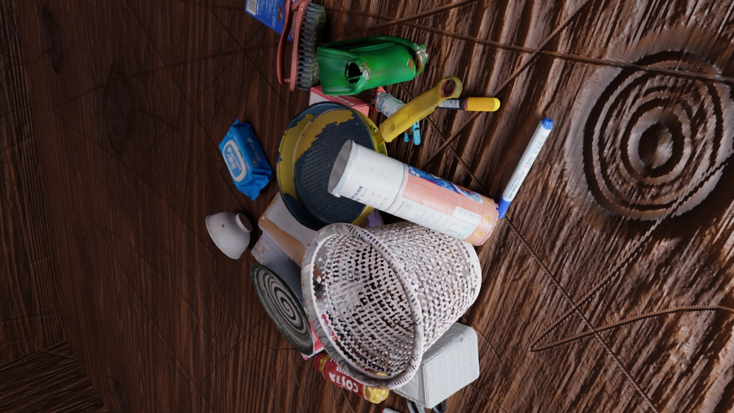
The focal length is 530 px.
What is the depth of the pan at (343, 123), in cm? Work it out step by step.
Edges: (448, 76), (336, 222)
Physical span ≈ 26.2 cm
Span in pixels = √((448 - 336)² + (222 - 76)²) = 184 px
Distance from the camera = focal length · physical span / span in pixels = 530 · 26.2 / 184 = 75.5 cm
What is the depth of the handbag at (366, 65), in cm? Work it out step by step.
Edges: (318, 72), (427, 55)
Physical span ≈ 15.3 cm
Span in pixels = √((427 - 318)² + (72 - 55)²) = 110 px
Distance from the camera = focal length · physical span / span in pixels = 530 · 15.3 / 110 = 73.7 cm
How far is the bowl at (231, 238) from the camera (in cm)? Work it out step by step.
Edges: (206, 228), (252, 228)
Physical span ≈ 10.4 cm
Span in pixels = 252 - 206 = 46 px
Distance from the camera = focal length · physical span / span in pixels = 530 · 10.4 / 46 = 119.8 cm
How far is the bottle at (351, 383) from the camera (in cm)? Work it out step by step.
Edges: (313, 359), (383, 401)
Physical span ≈ 15.6 cm
Span in pixels = √((383 - 313)² + (401 - 359)²) = 82 px
Distance from the camera = focal length · physical span / span in pixels = 530 · 15.6 / 82 = 100.8 cm
